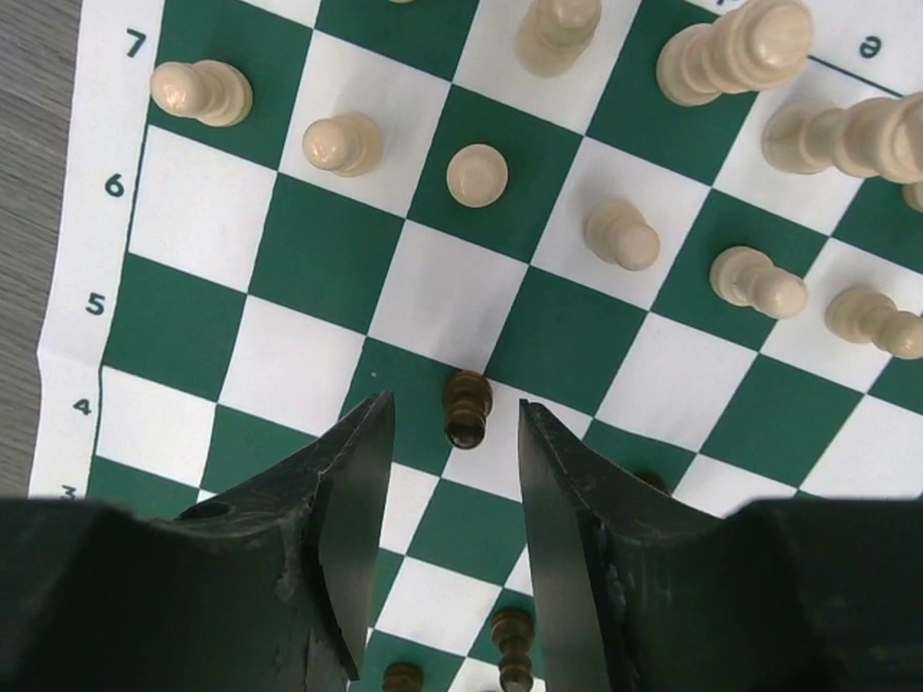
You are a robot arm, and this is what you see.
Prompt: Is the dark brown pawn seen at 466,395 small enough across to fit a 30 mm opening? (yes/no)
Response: yes

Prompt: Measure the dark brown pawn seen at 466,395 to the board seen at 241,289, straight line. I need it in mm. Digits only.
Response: 73

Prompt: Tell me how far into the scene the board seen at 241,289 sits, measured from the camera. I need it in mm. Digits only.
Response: 164

